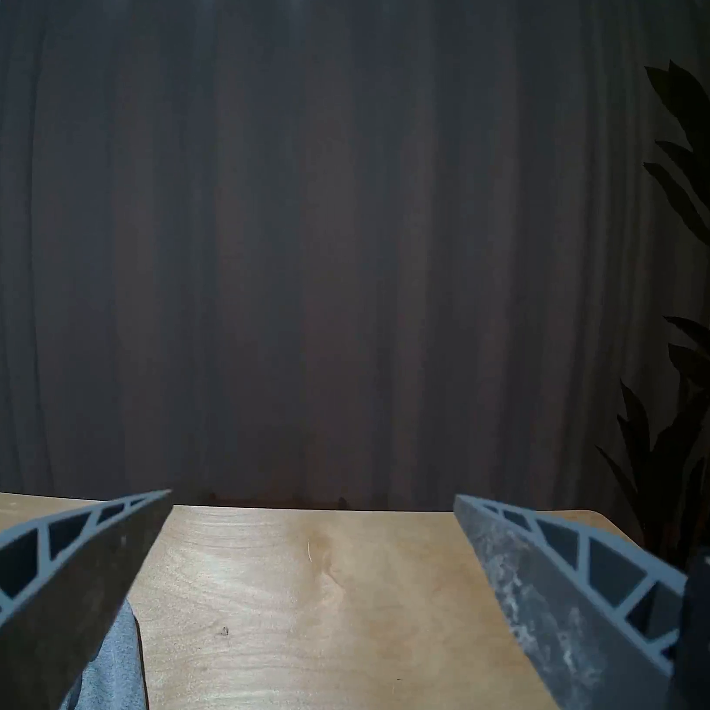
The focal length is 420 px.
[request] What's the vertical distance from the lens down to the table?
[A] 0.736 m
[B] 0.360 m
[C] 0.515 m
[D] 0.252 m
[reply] [D] 0.252 m
